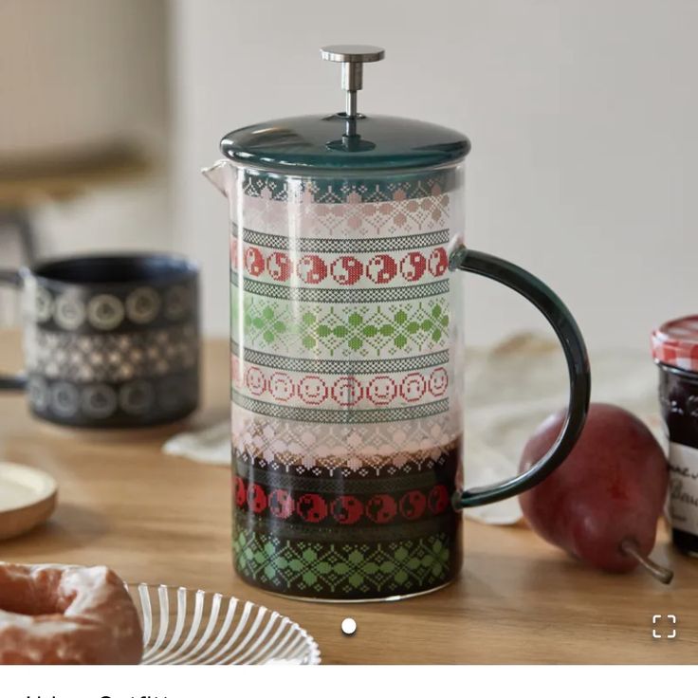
I'm checking: the red pear at (600, 490) further than 50 centimeters from the camera?
=> yep
Is the white ridged plate at (215, 630) less than 60 centimeters out from the lens?
=> nope
How distant is the green glass lid at (346, 133) from the red pear at (600, 490)?
=> 18.6 centimeters
i need the depth for the green glass lid at (346, 133)
=> 78.6 centimeters
Is the surface at (272, 333) or is the surface at (95, 369) the farther one from the camera?
=> the surface at (95, 369)
